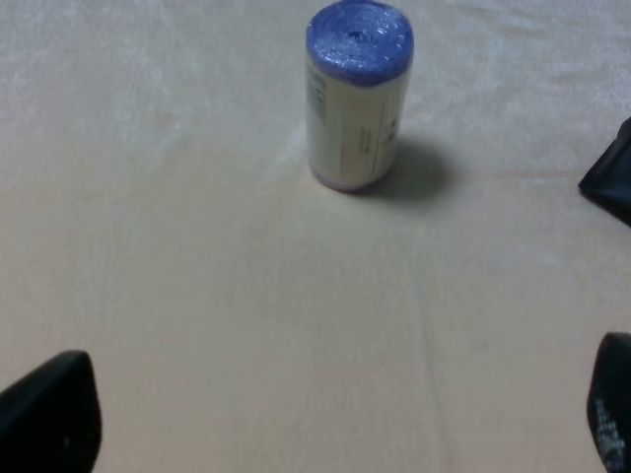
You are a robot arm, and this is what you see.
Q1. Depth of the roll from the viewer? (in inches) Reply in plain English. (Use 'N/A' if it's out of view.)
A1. Somewhere near 13.1 inches.

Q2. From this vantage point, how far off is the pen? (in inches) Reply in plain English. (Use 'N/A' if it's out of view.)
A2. N/A

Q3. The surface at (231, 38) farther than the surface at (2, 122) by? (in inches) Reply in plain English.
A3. 2.7 inches.

